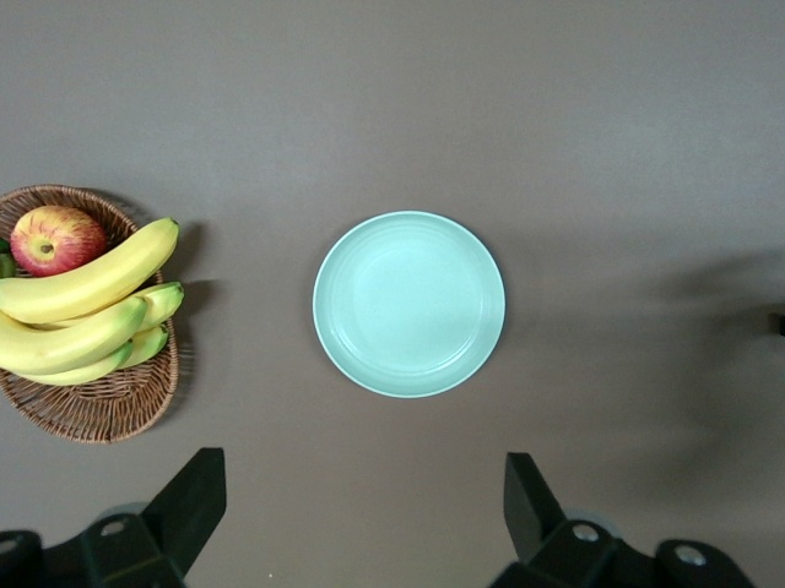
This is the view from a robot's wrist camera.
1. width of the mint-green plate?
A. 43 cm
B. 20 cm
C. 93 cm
B.
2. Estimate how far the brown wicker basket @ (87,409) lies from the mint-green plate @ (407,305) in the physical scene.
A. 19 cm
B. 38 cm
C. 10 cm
B.
